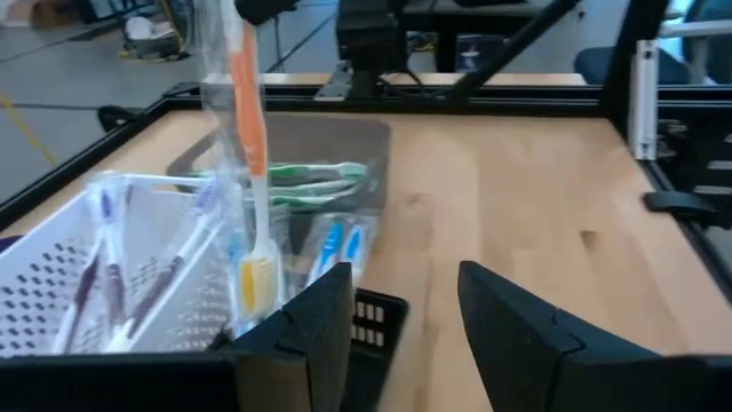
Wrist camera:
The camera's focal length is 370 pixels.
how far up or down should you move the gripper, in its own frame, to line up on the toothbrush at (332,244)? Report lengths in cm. 5.9 centimetres down.
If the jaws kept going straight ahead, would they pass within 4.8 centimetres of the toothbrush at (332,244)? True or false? False.
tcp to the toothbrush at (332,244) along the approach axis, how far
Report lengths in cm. 14.5 centimetres.
